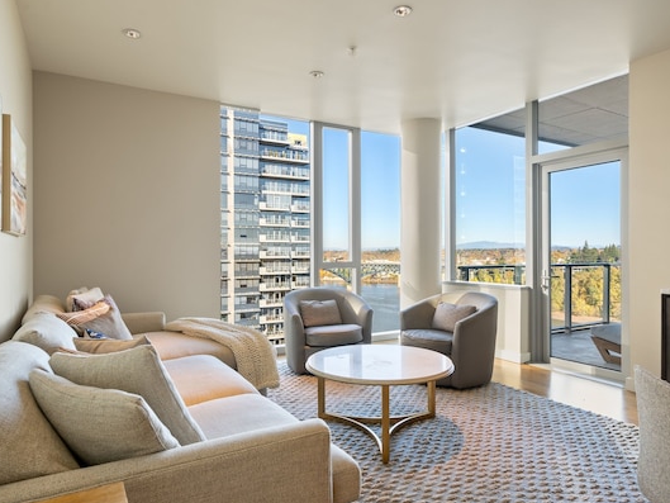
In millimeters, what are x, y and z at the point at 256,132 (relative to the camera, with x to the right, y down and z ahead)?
(-873, -1321, 5113)

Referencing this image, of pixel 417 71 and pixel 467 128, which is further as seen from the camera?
pixel 467 128

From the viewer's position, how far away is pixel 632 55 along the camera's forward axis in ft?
11.7

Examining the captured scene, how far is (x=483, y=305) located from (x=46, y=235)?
3816 mm

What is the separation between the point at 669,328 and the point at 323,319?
9.13ft

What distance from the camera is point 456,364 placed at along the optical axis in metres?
3.75

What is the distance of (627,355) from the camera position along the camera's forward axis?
158 inches

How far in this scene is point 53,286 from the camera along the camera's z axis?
3874mm

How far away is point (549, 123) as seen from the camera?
4.72m

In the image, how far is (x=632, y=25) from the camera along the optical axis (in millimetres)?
3096

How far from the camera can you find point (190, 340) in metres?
3.42

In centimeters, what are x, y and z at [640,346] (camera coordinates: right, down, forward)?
(244, 76, 368)

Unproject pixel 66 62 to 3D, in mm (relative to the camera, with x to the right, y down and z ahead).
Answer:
(-2149, -1509, 3682)

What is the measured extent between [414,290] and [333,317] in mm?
1307

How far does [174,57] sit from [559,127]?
3.66 meters

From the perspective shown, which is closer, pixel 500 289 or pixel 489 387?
pixel 489 387

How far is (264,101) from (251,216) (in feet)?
4.00

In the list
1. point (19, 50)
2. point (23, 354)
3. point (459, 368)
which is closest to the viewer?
point (23, 354)

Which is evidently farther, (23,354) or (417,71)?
(417,71)

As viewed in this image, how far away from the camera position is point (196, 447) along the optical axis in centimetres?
126

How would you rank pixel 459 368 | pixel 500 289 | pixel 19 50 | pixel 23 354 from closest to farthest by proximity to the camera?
pixel 23 354 → pixel 19 50 → pixel 459 368 → pixel 500 289

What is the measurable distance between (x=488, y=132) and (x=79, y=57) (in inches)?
167

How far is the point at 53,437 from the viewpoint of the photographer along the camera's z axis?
1207mm
